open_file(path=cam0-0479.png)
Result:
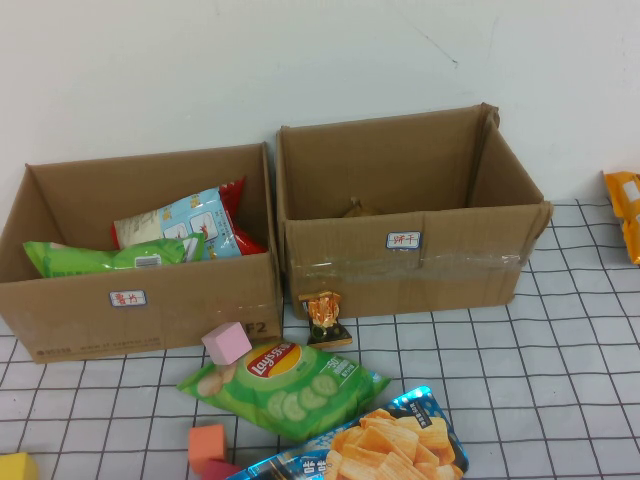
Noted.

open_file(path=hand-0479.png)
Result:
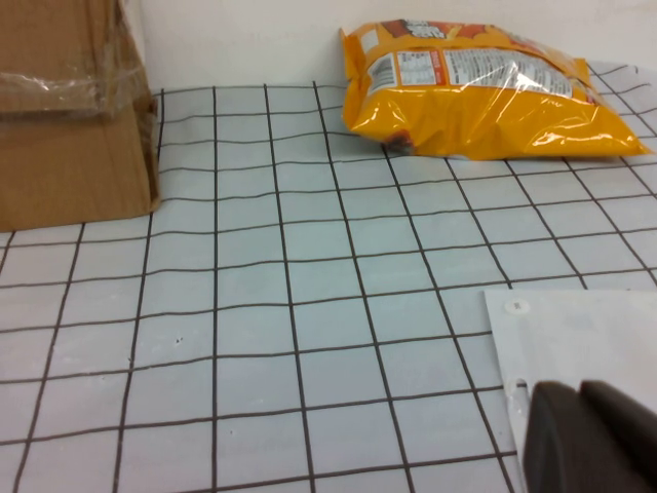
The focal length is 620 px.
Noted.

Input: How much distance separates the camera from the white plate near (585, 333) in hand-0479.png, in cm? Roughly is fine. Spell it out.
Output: Forty centimetres.
